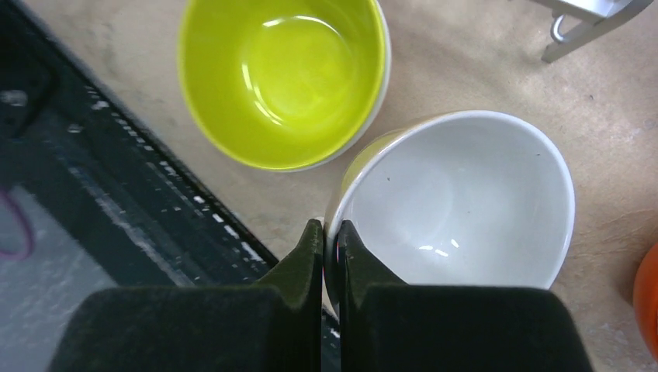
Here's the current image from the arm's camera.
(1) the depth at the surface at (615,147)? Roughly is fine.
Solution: Approximately 204 millimetres.
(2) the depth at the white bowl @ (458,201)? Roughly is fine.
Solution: Approximately 182 millimetres.
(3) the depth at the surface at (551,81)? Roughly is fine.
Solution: Approximately 206 millimetres.
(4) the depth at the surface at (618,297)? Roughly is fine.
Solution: Approximately 216 millimetres.
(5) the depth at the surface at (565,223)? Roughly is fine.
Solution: Approximately 150 millimetres.
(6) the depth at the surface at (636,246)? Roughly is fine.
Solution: Approximately 210 millimetres.
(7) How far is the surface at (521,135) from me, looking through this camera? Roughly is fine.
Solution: Approximately 140 millimetres.
